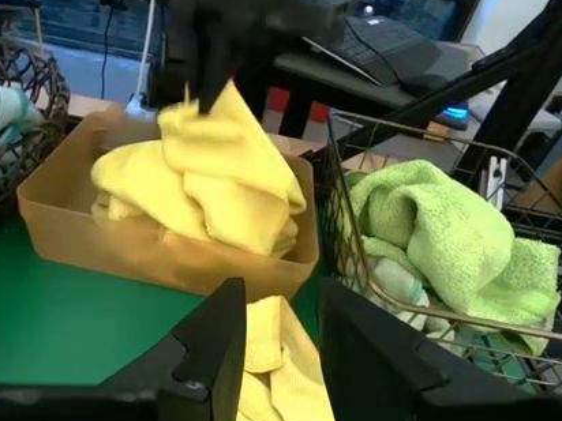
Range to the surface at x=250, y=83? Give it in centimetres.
89
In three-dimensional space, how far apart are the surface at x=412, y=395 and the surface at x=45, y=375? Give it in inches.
12
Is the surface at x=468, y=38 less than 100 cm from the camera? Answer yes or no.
No
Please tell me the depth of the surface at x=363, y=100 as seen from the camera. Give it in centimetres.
81
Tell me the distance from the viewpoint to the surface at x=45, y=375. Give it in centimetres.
29
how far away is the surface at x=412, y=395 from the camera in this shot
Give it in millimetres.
60
